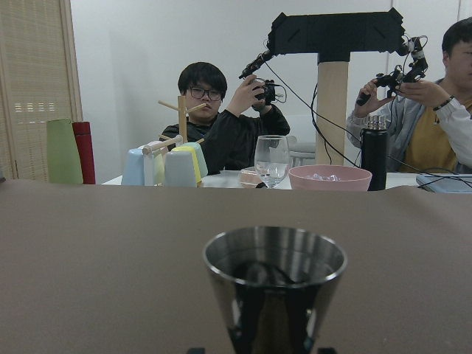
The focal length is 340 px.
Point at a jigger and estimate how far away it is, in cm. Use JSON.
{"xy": [274, 276], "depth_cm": 15.7}
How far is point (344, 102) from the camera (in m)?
1.18
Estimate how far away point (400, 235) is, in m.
0.43
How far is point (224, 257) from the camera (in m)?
0.14
